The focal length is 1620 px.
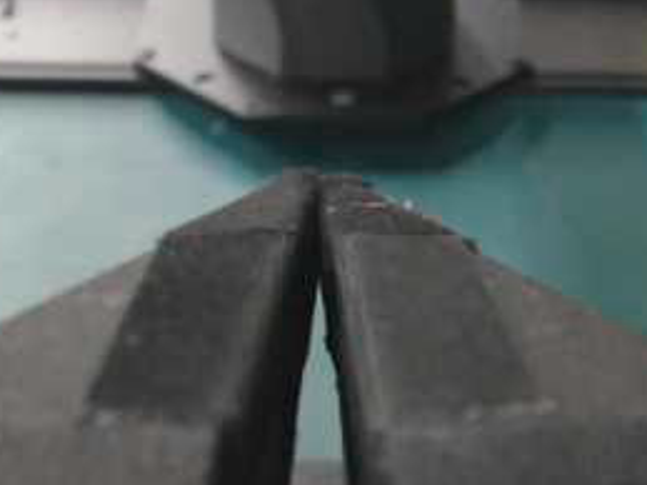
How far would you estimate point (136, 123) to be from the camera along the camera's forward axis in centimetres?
75.4

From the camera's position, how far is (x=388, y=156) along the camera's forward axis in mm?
726

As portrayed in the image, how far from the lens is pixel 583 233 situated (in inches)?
26.74

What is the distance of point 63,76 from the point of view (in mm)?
777

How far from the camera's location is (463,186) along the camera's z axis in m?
0.709

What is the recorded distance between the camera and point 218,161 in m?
0.728

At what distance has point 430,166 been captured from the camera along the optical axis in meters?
0.722

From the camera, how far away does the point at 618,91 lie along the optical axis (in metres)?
0.789
